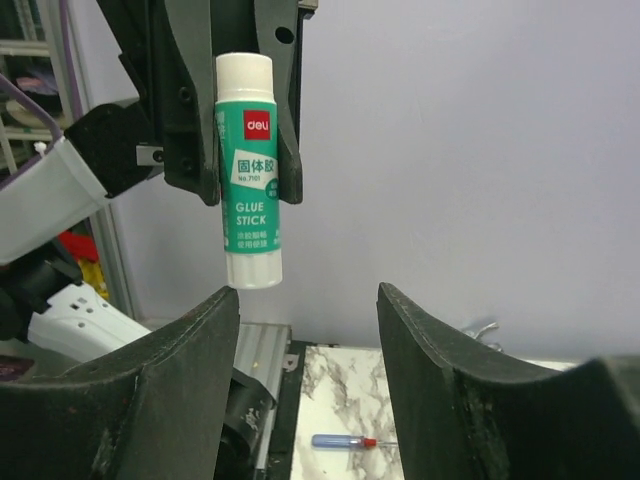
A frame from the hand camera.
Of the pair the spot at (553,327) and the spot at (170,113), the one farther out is the spot at (553,327).
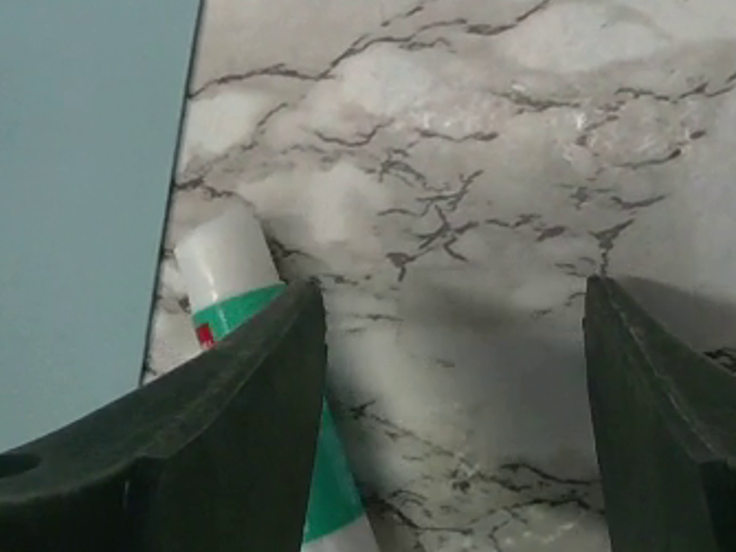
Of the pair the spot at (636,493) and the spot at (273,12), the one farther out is the spot at (273,12).
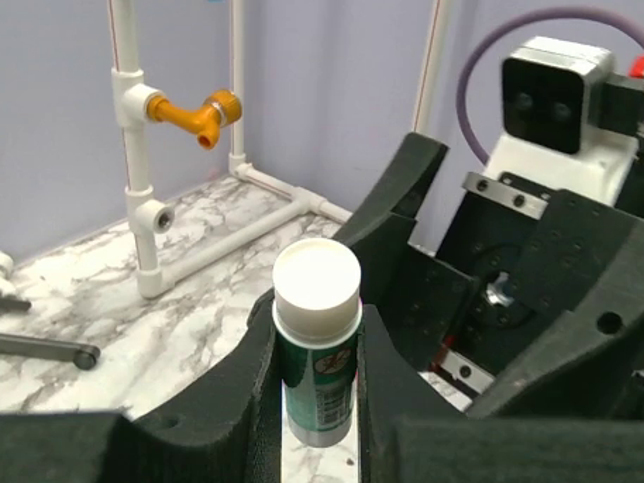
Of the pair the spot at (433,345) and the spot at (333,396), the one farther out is the spot at (433,345).
